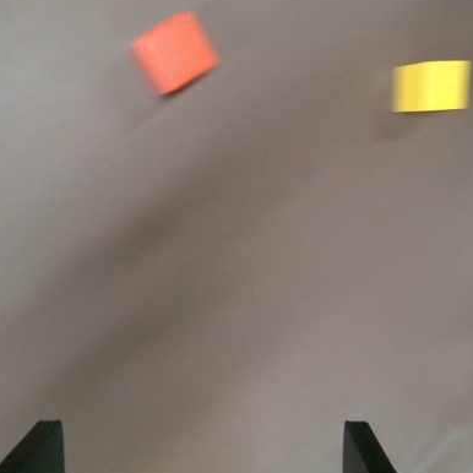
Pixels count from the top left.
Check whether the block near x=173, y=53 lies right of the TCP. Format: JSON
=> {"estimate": false}
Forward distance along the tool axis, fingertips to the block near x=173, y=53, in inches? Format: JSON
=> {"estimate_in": 9.9}
